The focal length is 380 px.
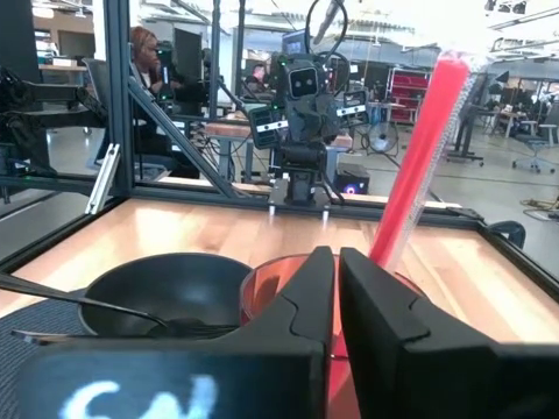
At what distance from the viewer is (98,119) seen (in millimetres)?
742

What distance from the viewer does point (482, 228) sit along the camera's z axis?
0.718 metres

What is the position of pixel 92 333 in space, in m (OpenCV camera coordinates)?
(-0.131, 0.087, 0.272)

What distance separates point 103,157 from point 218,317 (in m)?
0.504

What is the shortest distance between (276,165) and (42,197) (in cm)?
237.4

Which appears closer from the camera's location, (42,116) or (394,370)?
(394,370)

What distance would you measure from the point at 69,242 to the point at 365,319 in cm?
58.7

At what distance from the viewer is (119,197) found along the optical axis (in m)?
0.753

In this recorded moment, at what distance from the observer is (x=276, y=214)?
2.422 feet

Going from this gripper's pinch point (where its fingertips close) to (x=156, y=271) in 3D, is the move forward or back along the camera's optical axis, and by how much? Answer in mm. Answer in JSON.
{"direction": "forward", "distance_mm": 262}

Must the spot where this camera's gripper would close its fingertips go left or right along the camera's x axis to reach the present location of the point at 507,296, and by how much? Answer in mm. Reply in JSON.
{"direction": "right", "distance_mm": 298}

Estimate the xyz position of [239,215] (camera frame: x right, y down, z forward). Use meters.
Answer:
(-0.074, 0.012, 0.718)

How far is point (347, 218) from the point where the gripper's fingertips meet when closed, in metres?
0.653

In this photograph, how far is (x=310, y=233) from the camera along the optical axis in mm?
670

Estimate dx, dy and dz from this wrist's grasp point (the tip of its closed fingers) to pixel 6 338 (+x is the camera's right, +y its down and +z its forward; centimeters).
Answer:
(-26.4, 10.0, 24.7)

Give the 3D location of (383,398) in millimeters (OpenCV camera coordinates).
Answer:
(19, 35, 69)

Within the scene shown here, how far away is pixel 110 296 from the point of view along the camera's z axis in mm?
328

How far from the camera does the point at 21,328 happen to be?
36.8 cm

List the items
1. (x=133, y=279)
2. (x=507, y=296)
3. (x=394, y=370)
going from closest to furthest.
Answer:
(x=394, y=370) < (x=133, y=279) < (x=507, y=296)

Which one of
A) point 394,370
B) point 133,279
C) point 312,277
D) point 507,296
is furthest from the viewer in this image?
point 507,296

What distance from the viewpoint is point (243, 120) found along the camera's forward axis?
1.953m

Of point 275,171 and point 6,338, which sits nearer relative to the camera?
point 6,338

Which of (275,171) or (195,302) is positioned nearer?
(195,302)

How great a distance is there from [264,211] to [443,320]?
0.693 metres

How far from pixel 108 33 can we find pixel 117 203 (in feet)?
0.991

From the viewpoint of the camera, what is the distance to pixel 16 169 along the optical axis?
0.773 metres
